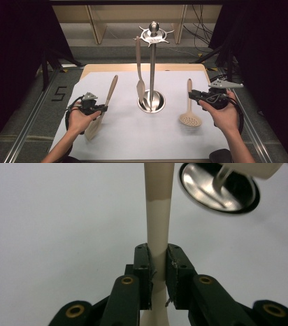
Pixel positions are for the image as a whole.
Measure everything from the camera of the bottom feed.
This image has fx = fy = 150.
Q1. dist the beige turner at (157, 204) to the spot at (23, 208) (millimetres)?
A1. Estimated: 213 mm.

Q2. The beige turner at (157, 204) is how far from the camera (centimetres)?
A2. The beige turner at (157, 204) sits about 7.3 cm away.

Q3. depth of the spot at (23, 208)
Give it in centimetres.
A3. 20.2 cm, roughly.

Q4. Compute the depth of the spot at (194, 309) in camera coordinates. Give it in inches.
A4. Somewhere near 2.7 in.

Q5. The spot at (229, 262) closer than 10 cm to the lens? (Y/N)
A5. N.

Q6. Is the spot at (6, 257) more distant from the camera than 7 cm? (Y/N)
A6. Y.

